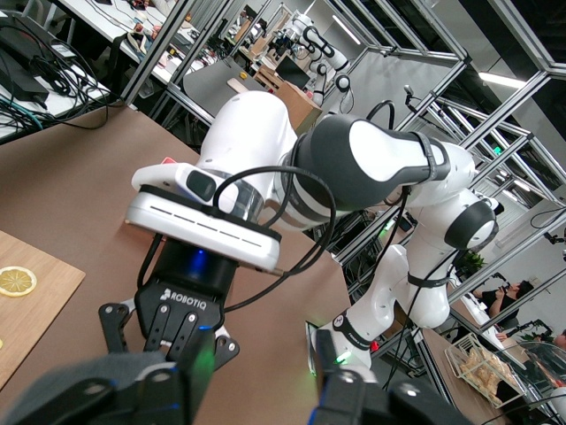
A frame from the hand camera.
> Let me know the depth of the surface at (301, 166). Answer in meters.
Approximately 0.430 meters.
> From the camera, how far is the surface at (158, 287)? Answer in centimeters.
Somewhere near 34.8 centimeters.
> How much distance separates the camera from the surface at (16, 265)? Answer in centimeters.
60.2 centimeters.
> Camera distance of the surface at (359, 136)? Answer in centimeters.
Maybe 40.8 centimeters.
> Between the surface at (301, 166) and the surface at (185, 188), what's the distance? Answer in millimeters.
They're about 161 millimeters apart.
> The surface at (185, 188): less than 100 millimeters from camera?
no
